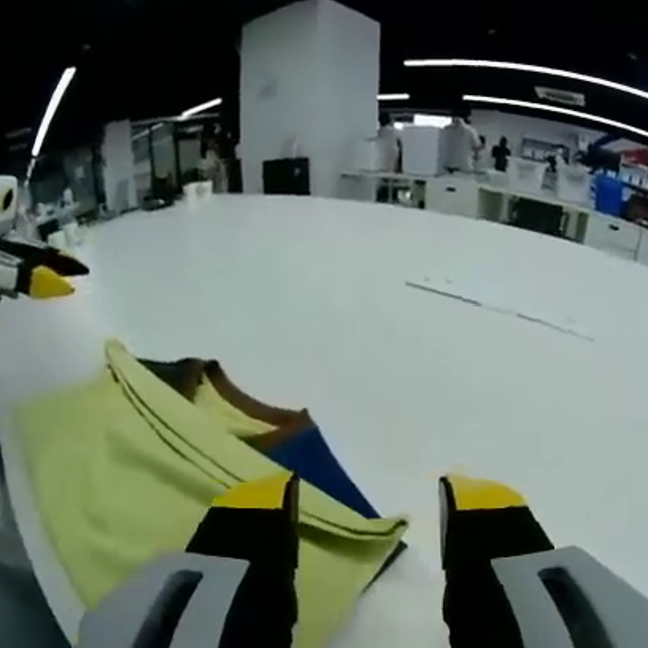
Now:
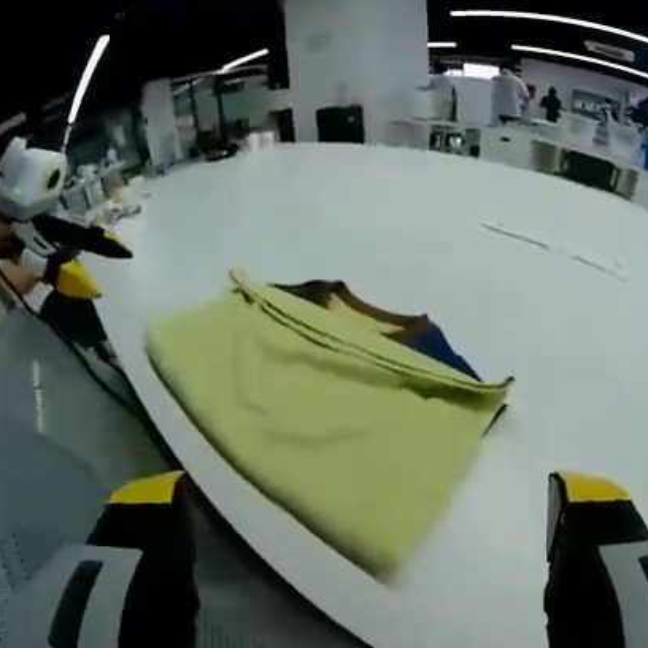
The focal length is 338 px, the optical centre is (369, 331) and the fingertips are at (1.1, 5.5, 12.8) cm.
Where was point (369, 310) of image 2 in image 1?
[241, 401]
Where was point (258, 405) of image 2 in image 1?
[99, 516]
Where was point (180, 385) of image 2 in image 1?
[35, 481]
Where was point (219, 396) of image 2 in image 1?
[66, 500]
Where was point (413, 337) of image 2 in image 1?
[284, 442]
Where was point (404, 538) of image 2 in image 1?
out of view
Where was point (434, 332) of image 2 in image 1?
[312, 435]
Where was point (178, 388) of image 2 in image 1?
[35, 485]
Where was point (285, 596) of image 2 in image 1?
out of view
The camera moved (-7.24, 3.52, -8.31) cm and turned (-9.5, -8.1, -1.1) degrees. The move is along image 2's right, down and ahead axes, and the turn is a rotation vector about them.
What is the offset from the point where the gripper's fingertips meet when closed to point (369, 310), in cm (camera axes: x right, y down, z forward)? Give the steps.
Match in image 1: (241, 401)
Lens distortion: too large to triangulate
Estimated depth: about 37.6 cm
Right of the camera = (x - centre x) * depth / focal length = (369 - 369) * 37.6 / 338 = 0.0 cm
Down from the camera = (y - centre y) * depth / focal length = (310 - 331) * 37.6 / 338 = -2.3 cm
From the fingertips = (right, down, depth) - fingertips = (0.0, -2.3, 37.6) - (1.1, 5.5, 12.8) = (-1.1, -7.8, 24.8) cm
Between the fingers? no
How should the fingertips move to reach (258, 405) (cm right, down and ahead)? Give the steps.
Match in image 1: (99, 516)
Lens distortion: too large to triangulate
Estimated depth: about 28.0 cm
Right of the camera: about -9.8 cm
Down from the camera: about 6.6 cm
From the fingertips = (right, down, depth) - fingertips = (-9.8, 6.6, 28.0) - (1.1, 5.5, 12.8) = (-10.9, 1.1, 15.2) cm
Between the fingers? no
